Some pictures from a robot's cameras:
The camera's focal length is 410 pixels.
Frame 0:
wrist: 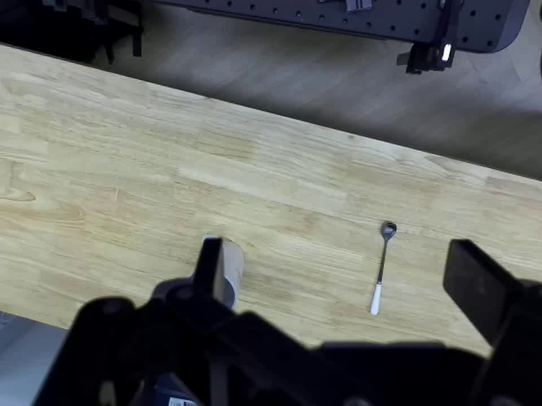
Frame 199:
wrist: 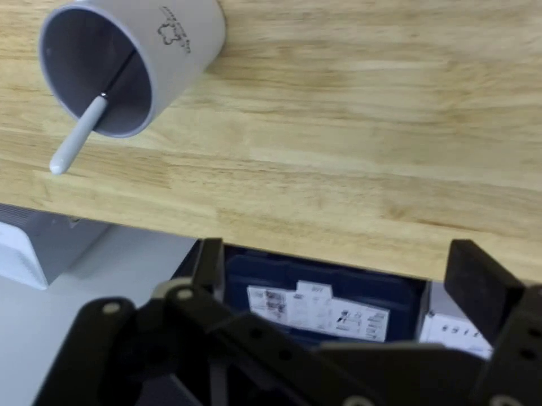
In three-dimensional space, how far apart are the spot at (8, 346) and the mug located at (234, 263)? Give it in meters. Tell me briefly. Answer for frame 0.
Straight line: 1.18 meters.

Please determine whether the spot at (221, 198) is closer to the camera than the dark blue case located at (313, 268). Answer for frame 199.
yes

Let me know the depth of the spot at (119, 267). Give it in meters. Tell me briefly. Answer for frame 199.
I'd estimate 1.25 meters.

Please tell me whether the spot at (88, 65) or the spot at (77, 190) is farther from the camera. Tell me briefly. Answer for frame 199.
That's the spot at (77, 190).

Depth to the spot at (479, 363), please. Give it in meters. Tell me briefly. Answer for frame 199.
The depth is 0.09 meters.

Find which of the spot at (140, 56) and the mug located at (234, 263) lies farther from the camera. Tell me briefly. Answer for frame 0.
I think the spot at (140, 56).

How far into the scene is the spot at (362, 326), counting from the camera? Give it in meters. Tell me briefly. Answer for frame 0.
Maybe 0.75 meters.

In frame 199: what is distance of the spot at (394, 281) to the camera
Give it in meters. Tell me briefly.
0.73 meters.

